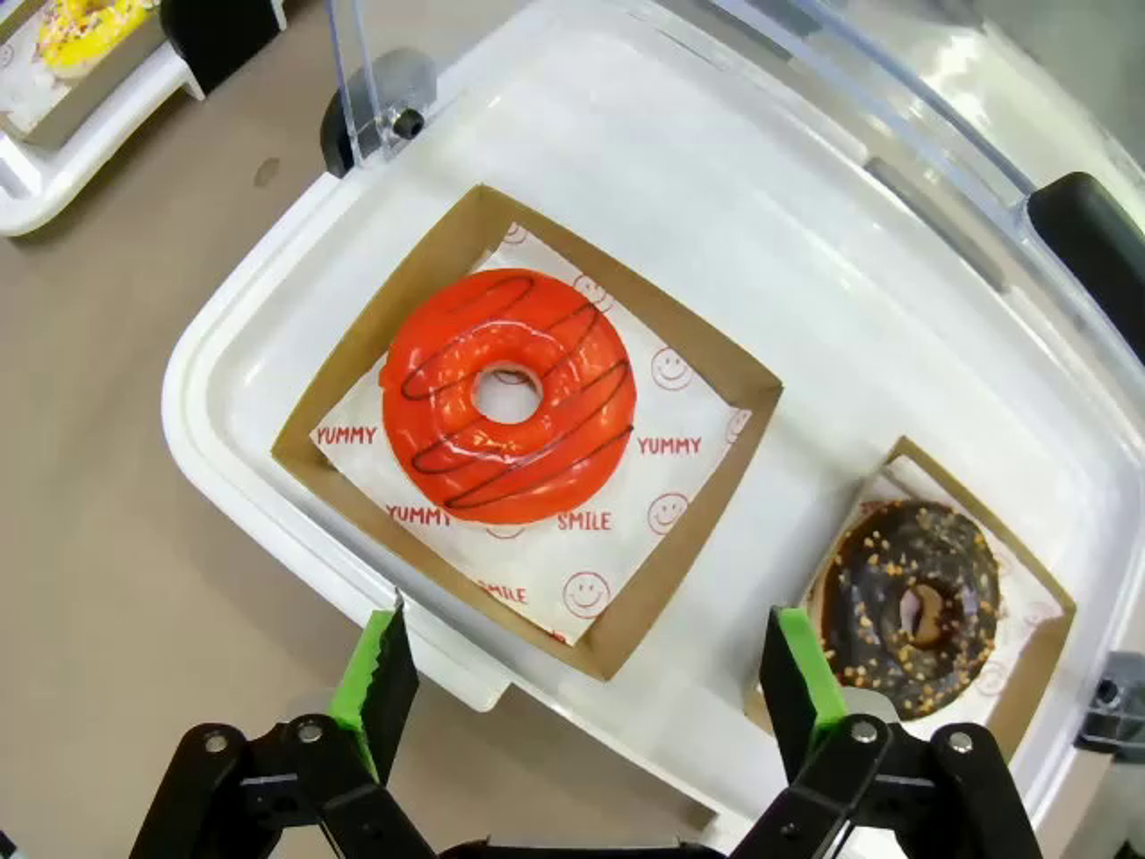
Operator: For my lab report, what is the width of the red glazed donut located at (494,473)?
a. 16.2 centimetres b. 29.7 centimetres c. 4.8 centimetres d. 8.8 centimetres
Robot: d. 8.8 centimetres
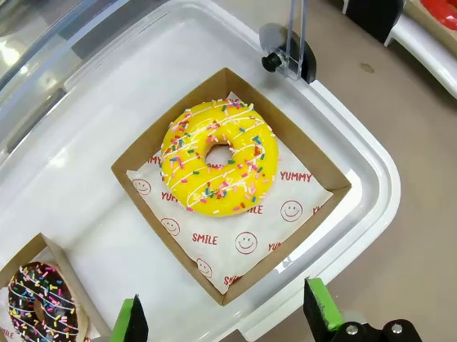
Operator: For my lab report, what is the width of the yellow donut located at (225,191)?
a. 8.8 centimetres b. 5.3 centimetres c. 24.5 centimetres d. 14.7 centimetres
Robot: a. 8.8 centimetres
